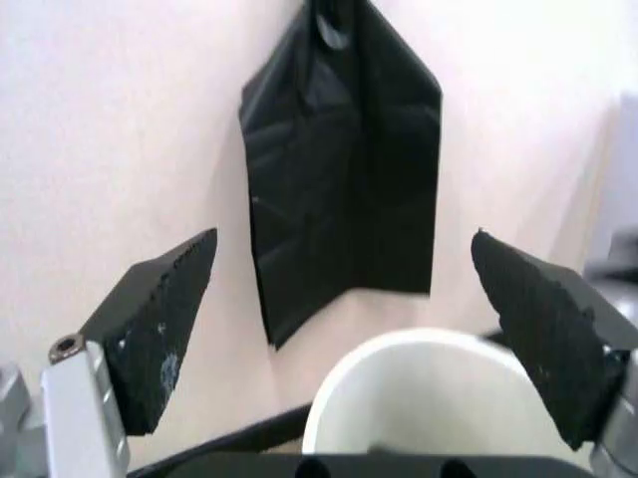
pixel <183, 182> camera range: 43.6 cm
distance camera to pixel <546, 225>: 68.7 cm
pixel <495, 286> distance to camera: 11.0 cm
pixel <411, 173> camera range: 48.6 cm
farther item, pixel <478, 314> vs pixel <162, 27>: pixel <478, 314>
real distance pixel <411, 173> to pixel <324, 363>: 30.0 cm
